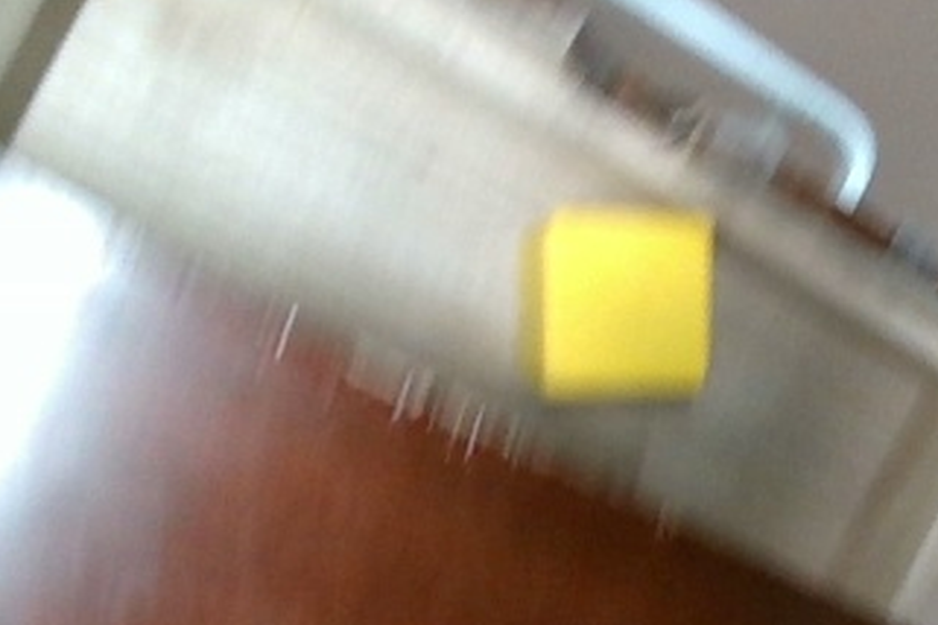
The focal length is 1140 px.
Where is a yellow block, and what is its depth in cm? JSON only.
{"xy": [615, 328], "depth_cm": 36.6}
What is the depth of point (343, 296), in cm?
36.0
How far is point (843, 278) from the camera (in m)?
0.34
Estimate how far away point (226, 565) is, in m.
0.27
